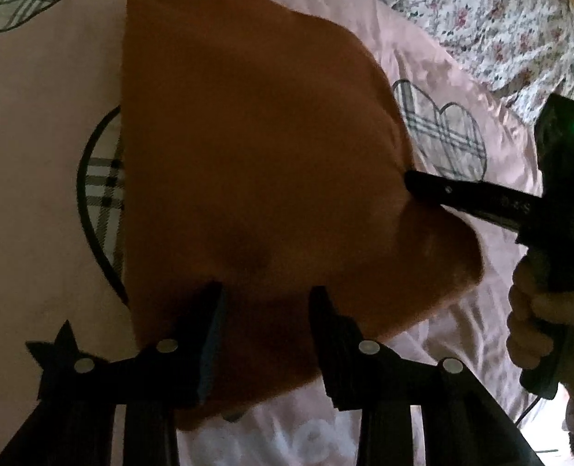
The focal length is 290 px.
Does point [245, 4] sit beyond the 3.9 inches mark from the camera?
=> yes
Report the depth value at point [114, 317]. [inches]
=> about 4.6 inches
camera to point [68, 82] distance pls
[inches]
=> about 5.2 inches
